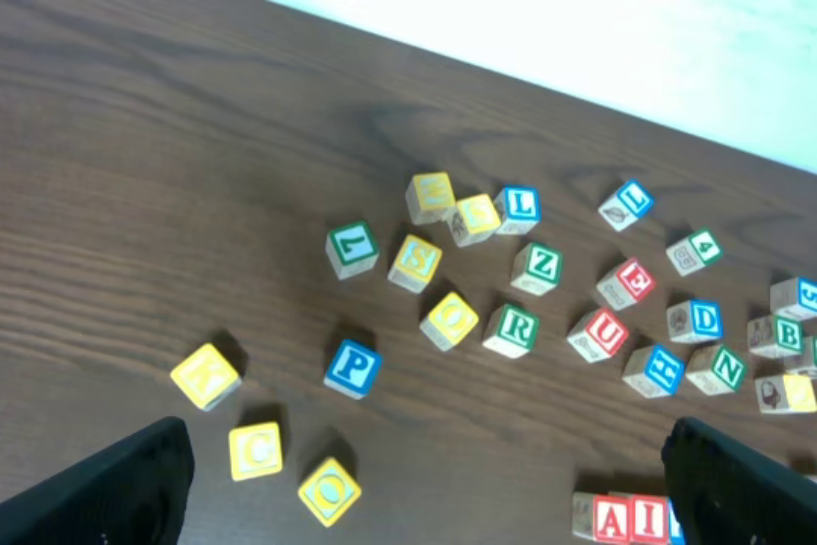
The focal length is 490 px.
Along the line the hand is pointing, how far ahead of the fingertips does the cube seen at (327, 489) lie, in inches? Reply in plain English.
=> Roughly 5.7 inches.
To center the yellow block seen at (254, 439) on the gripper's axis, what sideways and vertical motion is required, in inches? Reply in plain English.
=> It's 4.2 inches to the left and 6.2 inches down in the gripper's frame.
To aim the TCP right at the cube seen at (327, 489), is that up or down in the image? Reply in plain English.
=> Down in the wrist-cam view.
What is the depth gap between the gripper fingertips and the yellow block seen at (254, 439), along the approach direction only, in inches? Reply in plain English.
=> Around 6.2 inches forward.
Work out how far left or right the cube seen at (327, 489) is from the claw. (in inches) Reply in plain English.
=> Looks like 2.4 inches to the left.
